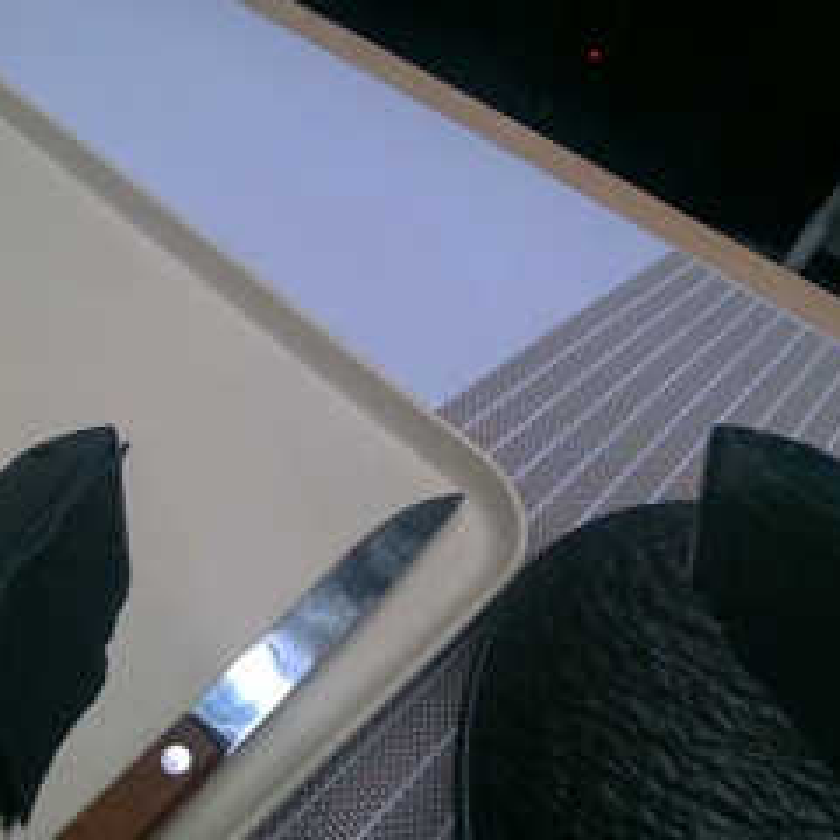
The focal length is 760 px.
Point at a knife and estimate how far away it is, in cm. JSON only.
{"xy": [215, 726], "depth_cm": 17.0}
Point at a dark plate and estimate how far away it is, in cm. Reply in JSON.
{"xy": [628, 743], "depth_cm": 18.5}
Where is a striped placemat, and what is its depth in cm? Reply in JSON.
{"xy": [680, 358], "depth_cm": 33.2}
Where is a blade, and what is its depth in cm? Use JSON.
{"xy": [323, 617], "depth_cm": 19.7}
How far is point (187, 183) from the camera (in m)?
0.349
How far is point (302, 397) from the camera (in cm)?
26.1
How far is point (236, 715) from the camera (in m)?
0.173
